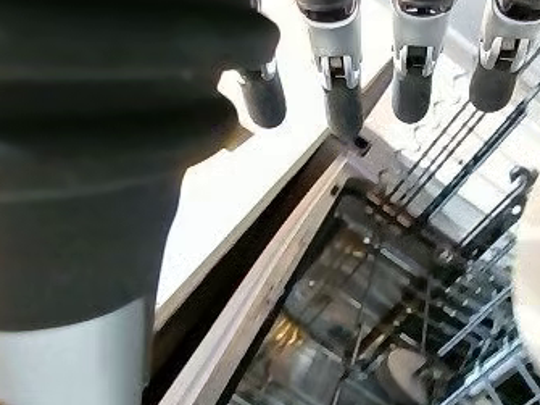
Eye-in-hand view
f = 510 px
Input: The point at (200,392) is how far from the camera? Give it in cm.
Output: The camera is 25.8 cm from the point at (200,392).
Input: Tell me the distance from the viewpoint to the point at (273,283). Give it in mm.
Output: The depth is 381 mm.
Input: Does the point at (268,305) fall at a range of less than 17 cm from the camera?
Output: No.
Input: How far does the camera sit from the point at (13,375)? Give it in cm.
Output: It's 6.7 cm away.
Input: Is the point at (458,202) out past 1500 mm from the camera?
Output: No.
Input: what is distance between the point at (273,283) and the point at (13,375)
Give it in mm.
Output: About 318 mm.
